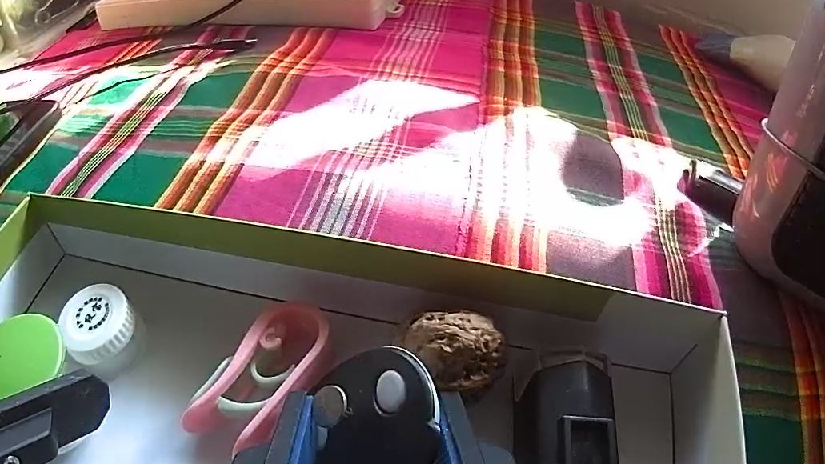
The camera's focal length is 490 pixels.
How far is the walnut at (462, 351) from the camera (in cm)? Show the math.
Actual size ≈ 2.6 cm
Opposite edges: (429, 311), (491, 386)
Size in pixels = √((491 - 429)² + (386 - 311)²) = 97 px
Distance from the camera = focal length · actual size / size in pixels = 490 · 2.6 / 97 = 13.1 cm
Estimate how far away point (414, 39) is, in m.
0.28
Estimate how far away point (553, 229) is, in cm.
18.2
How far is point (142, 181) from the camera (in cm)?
20.7
